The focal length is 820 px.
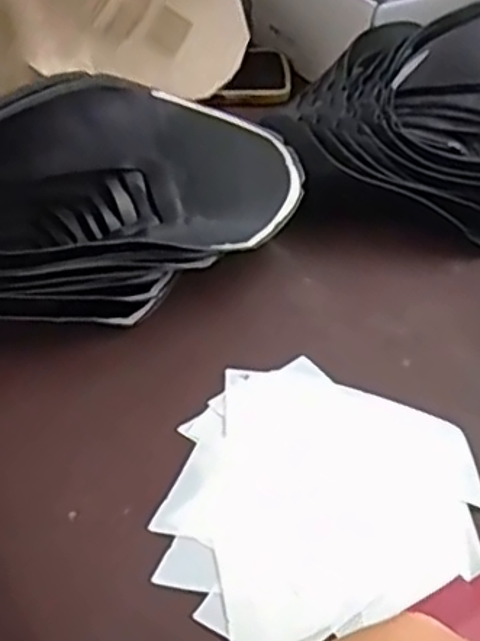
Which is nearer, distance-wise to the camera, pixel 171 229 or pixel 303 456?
pixel 303 456

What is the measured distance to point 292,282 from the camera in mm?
555

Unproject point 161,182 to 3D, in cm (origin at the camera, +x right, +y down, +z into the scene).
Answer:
(-5.5, -9.5, 56.3)

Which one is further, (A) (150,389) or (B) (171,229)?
(B) (171,229)

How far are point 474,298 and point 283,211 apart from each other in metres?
0.141

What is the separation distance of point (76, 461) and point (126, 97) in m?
0.255

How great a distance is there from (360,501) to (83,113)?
31.0 centimetres

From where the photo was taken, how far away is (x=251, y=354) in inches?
19.96

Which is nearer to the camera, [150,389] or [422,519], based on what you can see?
[422,519]

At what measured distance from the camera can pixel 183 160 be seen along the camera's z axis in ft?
1.873

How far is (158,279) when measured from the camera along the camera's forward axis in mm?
532

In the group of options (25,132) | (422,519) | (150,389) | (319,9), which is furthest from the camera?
(319,9)

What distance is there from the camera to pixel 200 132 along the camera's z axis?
0.573m

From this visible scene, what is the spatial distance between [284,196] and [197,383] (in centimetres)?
14.7

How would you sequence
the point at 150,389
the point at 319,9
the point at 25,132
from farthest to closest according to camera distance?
the point at 319,9, the point at 25,132, the point at 150,389

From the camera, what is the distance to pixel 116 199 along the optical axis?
0.543m

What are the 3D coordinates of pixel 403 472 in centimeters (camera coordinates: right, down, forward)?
(8.7, 8.2, 44.9)

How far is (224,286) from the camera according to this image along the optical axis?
54.5cm

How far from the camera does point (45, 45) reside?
631mm

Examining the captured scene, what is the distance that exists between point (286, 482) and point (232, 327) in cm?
12.3

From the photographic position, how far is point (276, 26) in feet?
2.489

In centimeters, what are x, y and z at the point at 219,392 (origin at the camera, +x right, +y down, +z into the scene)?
(-1.3, 4.3, 48.4)

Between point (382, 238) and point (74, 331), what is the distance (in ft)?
0.759
